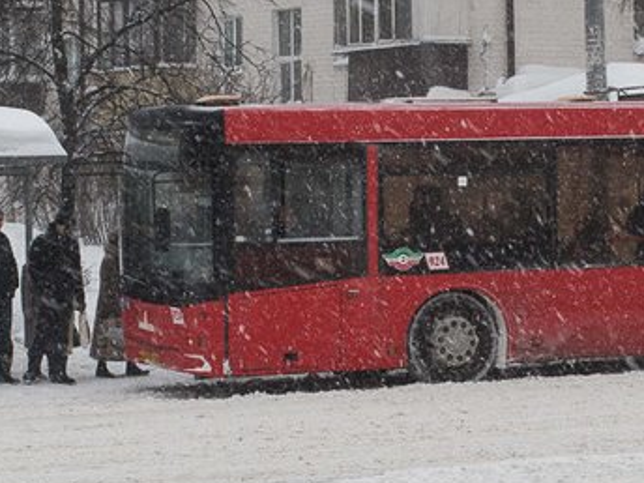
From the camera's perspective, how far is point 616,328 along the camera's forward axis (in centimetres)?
1915

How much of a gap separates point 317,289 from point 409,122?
5.67 ft

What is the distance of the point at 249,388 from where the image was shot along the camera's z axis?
19107 millimetres

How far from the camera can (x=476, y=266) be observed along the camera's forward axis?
61.5 feet

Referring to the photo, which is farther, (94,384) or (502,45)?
(502,45)

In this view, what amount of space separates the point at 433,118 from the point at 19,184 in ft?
32.4

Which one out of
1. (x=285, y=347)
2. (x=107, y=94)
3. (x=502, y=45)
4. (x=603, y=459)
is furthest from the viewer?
(x=502, y=45)

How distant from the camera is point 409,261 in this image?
60.7 feet

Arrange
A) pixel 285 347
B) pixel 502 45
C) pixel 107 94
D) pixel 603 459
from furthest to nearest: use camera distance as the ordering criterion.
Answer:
pixel 502 45 → pixel 107 94 → pixel 285 347 → pixel 603 459

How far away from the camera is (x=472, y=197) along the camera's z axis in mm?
18774

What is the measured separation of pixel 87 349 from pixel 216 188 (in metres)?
5.05

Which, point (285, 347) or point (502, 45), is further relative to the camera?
point (502, 45)

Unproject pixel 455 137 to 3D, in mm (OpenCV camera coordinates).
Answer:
(1192, -925, 18804)

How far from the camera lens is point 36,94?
2771 cm

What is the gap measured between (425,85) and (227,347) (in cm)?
2060

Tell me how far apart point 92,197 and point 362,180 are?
44.5 ft

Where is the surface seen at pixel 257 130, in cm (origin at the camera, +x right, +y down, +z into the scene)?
(-56, -96, 1819)

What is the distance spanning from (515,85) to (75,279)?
1725 centimetres

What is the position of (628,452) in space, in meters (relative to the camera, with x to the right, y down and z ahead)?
(1.85, 1.27, 12.78)

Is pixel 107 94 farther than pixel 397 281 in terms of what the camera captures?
Yes

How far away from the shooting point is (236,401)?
17.2 meters

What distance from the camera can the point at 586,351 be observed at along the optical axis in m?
19.1

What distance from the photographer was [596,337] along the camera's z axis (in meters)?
19.1
